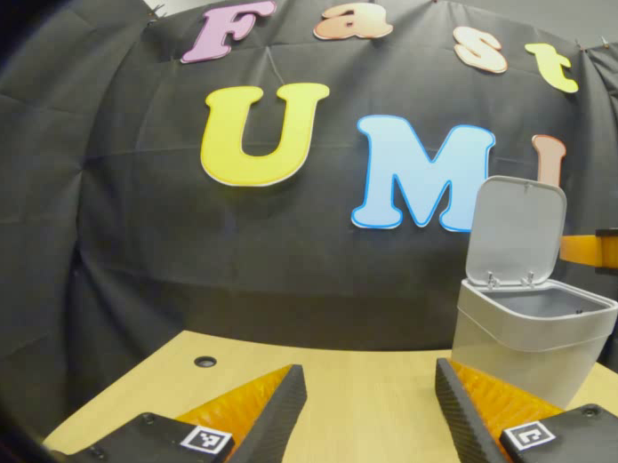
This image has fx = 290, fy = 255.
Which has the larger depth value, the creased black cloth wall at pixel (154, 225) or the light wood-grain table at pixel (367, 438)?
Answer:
the creased black cloth wall
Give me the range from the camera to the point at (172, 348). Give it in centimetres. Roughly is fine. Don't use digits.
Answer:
sixty-five centimetres
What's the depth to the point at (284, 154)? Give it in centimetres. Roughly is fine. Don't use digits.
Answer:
seventy-one centimetres
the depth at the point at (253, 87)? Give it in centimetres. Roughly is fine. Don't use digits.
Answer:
seventy-two centimetres
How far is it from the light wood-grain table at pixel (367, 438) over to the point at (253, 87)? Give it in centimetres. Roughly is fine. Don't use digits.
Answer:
ninety-seven centimetres
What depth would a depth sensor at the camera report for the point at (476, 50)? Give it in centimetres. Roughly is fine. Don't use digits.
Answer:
sixty-three centimetres
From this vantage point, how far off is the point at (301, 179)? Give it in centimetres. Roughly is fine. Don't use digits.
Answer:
seventy-one centimetres
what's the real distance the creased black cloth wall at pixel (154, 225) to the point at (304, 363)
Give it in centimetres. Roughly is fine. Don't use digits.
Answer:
sixty centimetres
